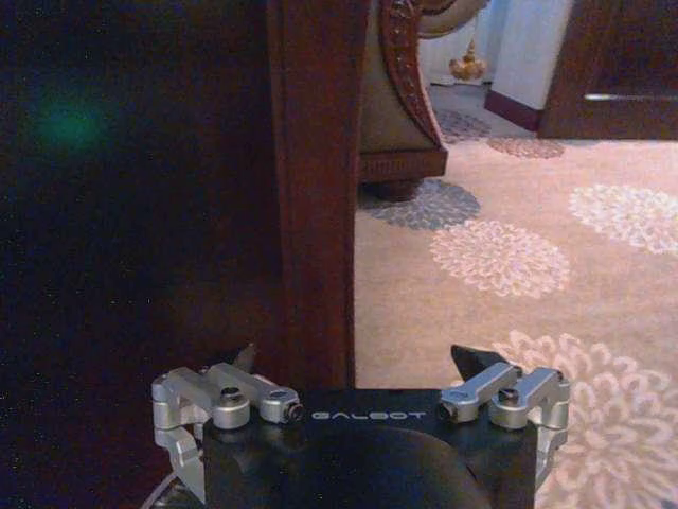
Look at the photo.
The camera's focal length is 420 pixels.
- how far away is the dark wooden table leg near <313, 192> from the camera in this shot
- about 35.0 cm
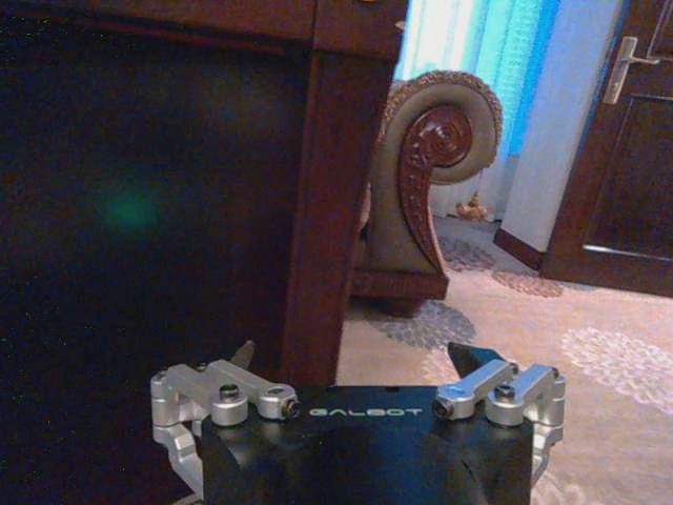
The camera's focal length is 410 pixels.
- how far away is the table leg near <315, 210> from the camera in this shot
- about 41.3 cm
